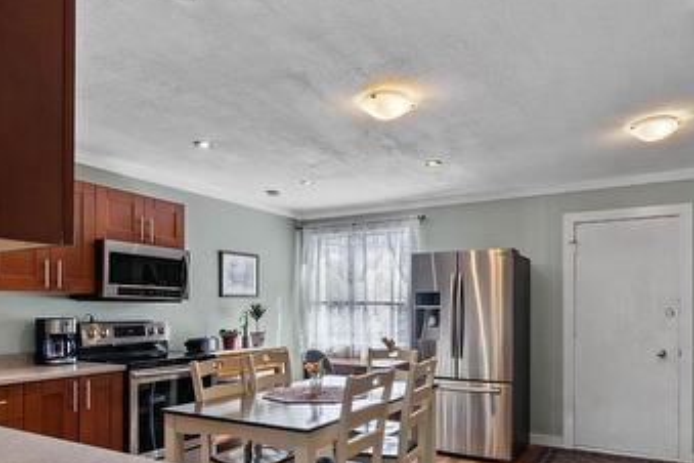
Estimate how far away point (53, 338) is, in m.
3.451
